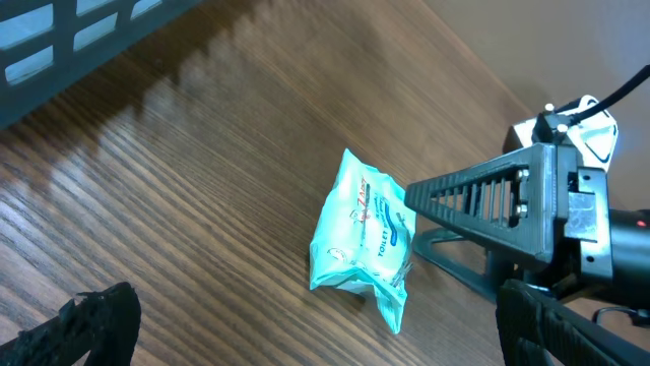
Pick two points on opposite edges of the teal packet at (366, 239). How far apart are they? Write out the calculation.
Real size ≈ 7.1 cm
Edges: (317, 223), (410, 254)
Size in pixels = √((410 − 317)² + (254 − 223)²) = 98 px
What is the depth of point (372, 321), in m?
0.232
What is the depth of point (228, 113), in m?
0.238
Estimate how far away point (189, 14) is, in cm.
25.7
